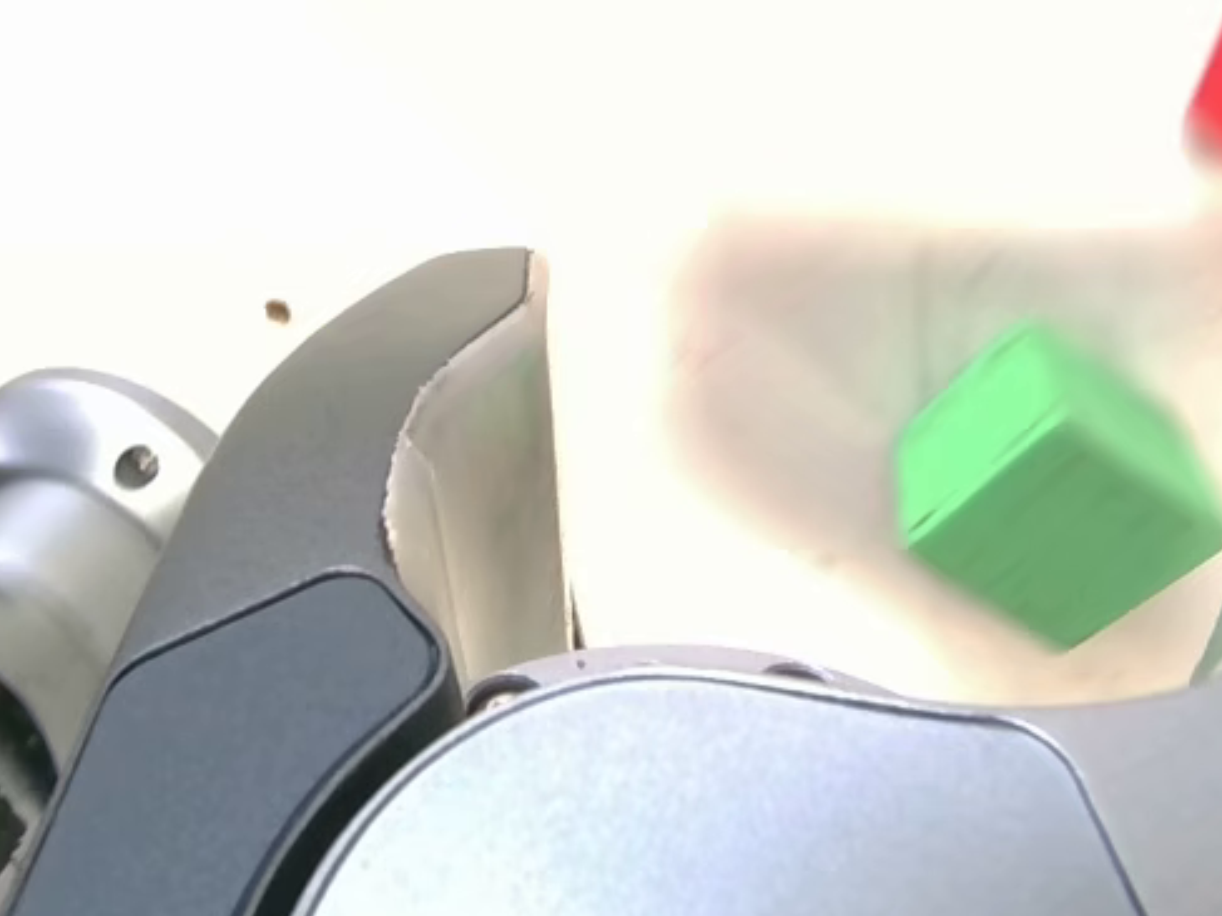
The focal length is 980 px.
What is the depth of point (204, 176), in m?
0.23
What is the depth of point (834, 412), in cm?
22.2
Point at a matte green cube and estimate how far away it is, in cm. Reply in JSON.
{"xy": [1057, 493], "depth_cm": 17.3}
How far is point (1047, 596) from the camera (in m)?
0.18
